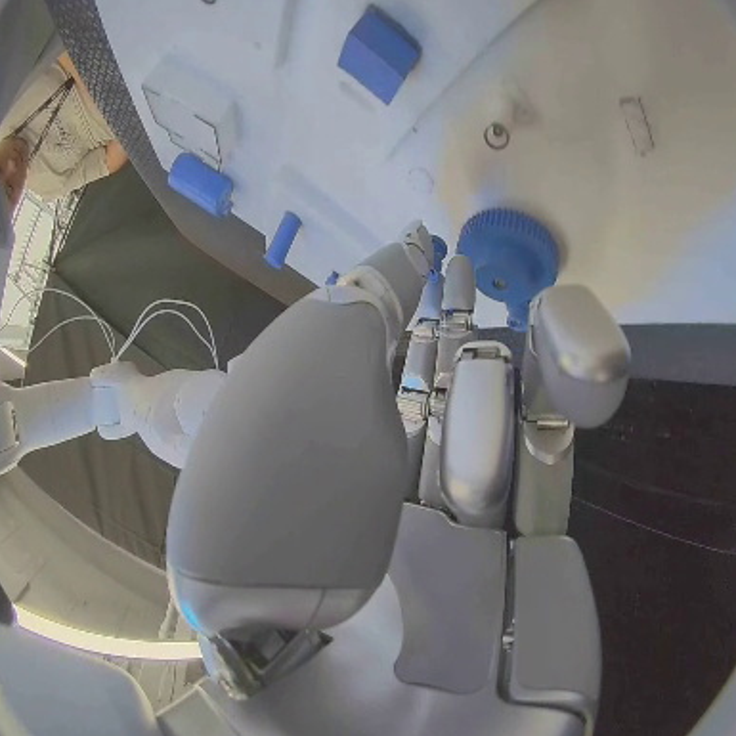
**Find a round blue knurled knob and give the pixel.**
(509, 255)

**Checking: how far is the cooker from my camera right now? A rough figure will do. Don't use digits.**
Can't see any cooker.

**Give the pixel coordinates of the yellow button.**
Can't see any yellow button.

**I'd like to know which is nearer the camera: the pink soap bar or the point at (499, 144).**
Not in frame.

